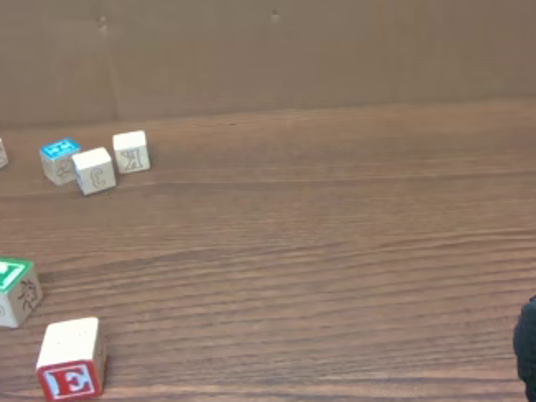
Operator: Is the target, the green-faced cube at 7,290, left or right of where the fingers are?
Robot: Left
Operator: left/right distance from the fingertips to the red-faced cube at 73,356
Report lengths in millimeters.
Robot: Left by 102 mm
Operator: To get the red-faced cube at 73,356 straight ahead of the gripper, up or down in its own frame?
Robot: Down
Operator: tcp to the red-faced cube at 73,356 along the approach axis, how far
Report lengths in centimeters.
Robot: Roughly 13.6 cm
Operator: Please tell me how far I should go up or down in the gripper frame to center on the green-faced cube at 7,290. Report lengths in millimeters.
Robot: Down by 164 mm
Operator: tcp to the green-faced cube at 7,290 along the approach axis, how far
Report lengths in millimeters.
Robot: Roughly 189 mm
